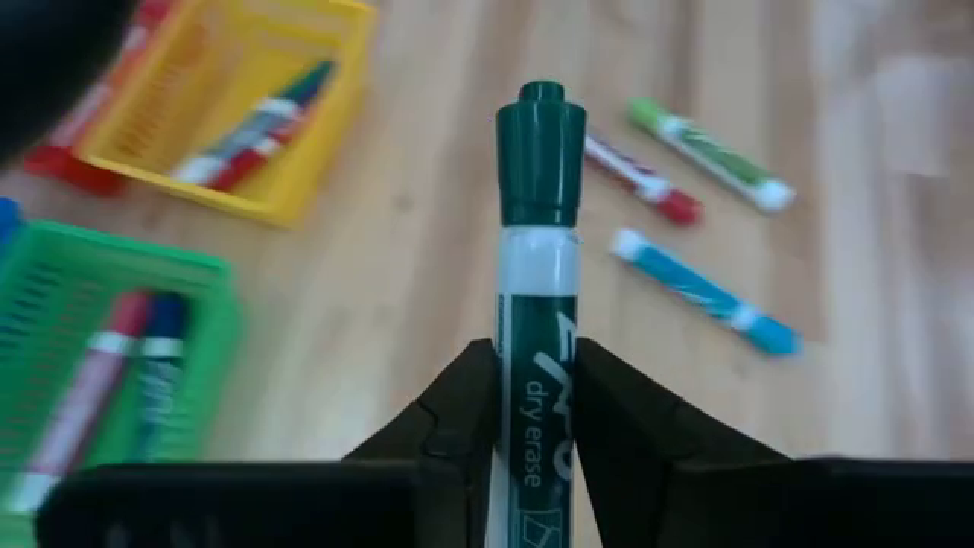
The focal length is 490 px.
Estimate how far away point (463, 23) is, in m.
0.380
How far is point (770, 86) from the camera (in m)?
0.369
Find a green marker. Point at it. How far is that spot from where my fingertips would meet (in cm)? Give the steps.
Where the fingertips would meet: pixel (536, 365), depth ≈ 11.0 cm
Green marker: pixel (738, 174), depth ≈ 32.5 cm
Forward = object depth - fingertip depth = 32.5 - 11.0 = 21.5 cm
Right of the fingertips ≈ 15.5 cm
Down from the fingertips ≈ -8.8 cm
Total distance = sqrt(forward^2 + right^2 + down^2) = sqrt(21.5^2 + 15.5^2 + (-8.8)^2) = 27.9 cm
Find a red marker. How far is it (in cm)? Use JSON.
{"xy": [58, 451], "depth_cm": 25.0}
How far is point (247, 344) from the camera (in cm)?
29.0
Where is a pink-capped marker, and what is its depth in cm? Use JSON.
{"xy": [647, 184], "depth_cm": 31.9}
